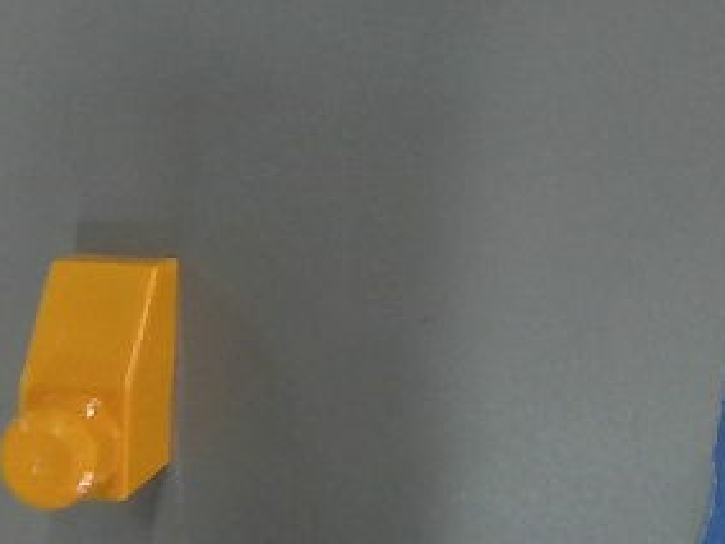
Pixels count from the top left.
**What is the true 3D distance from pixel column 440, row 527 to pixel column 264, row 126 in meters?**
0.133 m.

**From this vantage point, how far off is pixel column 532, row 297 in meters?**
0.354 m.

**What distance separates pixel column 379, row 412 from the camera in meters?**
0.366 m.

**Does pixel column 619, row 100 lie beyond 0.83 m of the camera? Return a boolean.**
False

